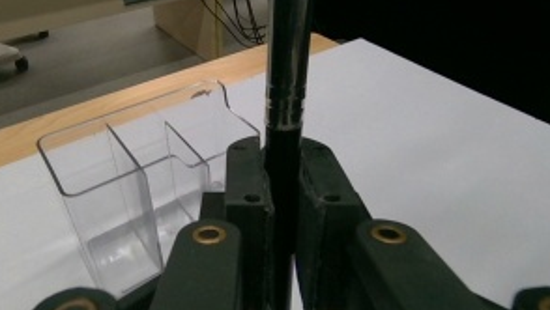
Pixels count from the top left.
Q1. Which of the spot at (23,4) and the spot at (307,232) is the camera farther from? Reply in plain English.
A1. The farther one is the spot at (23,4).

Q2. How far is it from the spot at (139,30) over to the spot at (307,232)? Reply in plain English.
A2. Roughly 213.4 cm in a straight line.

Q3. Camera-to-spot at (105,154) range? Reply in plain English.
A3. Maybe 25.5 cm.

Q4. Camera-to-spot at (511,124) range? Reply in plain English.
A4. I'd say 45.0 cm.

